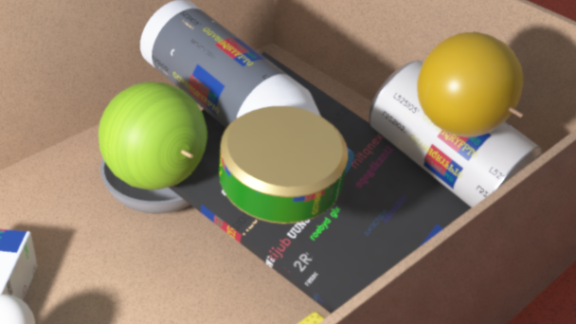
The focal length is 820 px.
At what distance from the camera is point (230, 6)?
817 millimetres

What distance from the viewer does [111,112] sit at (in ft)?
1.879

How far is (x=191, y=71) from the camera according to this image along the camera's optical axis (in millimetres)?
632

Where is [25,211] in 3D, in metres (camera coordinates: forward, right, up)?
(0.673, -0.219, -0.041)

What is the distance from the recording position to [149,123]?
0.561 m

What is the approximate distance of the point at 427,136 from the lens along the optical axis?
2.016ft

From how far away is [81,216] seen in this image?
672mm

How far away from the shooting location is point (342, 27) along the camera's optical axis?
0.804 m

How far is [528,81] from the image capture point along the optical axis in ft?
2.204

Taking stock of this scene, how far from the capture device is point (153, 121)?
0.561 metres

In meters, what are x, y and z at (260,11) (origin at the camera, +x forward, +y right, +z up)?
(0.854, -0.029, 0.158)

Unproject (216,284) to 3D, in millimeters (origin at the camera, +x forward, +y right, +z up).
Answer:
(624, -55, -94)
